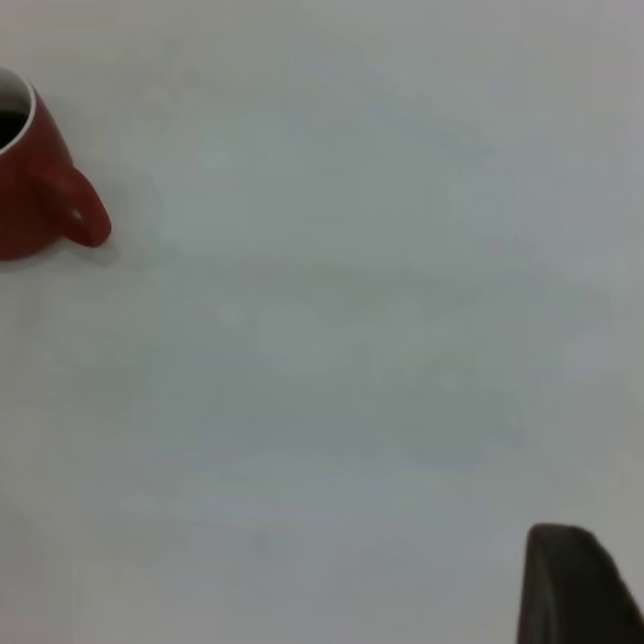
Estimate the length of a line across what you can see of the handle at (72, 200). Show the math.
Real size ~ 6.0 cm
Opposite edges: (51, 160), (96, 245)
Size in pixels = sqrt((96 - 51)**2 + (245 - 160)**2) = 96 px
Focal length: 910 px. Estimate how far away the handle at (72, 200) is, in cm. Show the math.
Distance = focal length * real size / size in pixels = 910 * 6.0 / 96 = 56.9 cm
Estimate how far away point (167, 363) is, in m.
0.55
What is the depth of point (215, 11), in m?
0.69
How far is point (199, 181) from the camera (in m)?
0.61
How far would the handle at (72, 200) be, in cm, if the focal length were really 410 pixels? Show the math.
Distance = focal length * real size / size in pixels = 410 * 6.0 / 96 = 25.6 cm
